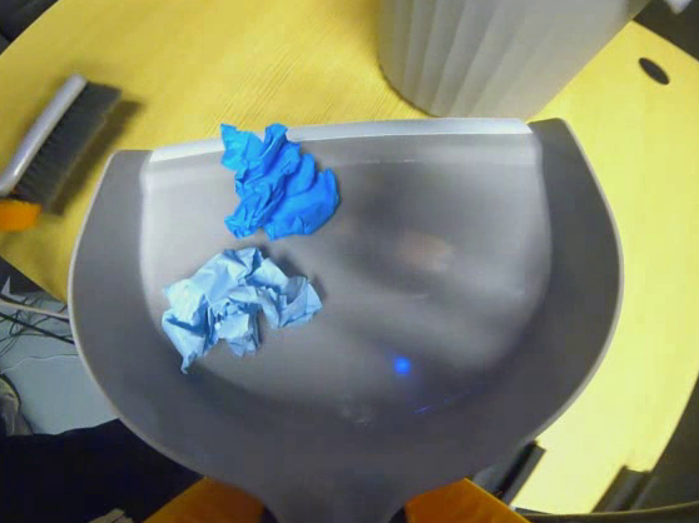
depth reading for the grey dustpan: 5.6 in
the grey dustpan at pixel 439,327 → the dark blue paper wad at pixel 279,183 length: 3.4 in
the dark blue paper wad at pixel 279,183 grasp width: 1.6 in
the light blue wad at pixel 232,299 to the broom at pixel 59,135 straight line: 6.0 in
